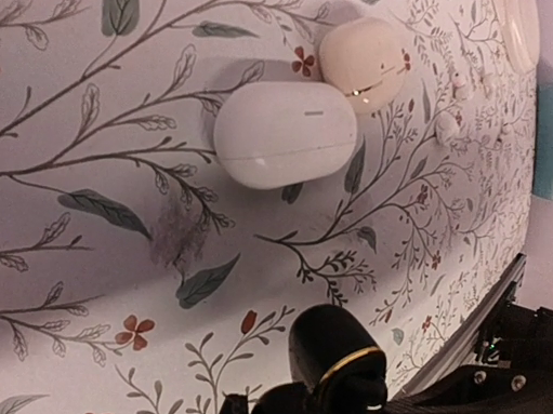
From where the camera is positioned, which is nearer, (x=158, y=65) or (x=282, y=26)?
(x=158, y=65)

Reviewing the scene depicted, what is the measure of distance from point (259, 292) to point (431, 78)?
195 millimetres

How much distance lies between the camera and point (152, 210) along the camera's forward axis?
0.400ft

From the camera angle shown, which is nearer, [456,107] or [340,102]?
[340,102]

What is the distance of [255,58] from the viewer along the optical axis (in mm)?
140

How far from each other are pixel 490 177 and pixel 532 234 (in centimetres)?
41.2

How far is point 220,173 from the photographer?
0.454ft

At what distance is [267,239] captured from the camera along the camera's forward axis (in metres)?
0.160

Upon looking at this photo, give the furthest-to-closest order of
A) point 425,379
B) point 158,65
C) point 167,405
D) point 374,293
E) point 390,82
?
point 425,379 > point 374,293 > point 390,82 > point 167,405 > point 158,65

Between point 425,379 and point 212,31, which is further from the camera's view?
point 425,379

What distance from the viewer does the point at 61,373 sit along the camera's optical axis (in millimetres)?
104

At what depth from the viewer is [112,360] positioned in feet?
0.387

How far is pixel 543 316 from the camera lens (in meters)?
0.462

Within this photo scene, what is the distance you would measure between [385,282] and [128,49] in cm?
20.6

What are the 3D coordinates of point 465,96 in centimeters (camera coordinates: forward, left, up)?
(28.3, -16.4, 9.7)

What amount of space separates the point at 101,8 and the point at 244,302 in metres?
0.128

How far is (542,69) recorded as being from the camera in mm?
564

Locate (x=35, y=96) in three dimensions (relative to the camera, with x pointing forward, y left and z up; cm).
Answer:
(8.9, 7.0, 3.3)

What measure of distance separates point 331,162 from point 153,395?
0.120 metres

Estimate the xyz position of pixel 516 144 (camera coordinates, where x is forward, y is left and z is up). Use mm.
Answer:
(455, -348, 94)

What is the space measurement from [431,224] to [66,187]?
254 millimetres

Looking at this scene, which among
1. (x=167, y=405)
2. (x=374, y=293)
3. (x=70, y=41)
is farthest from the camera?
(x=374, y=293)

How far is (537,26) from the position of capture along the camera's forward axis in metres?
0.416
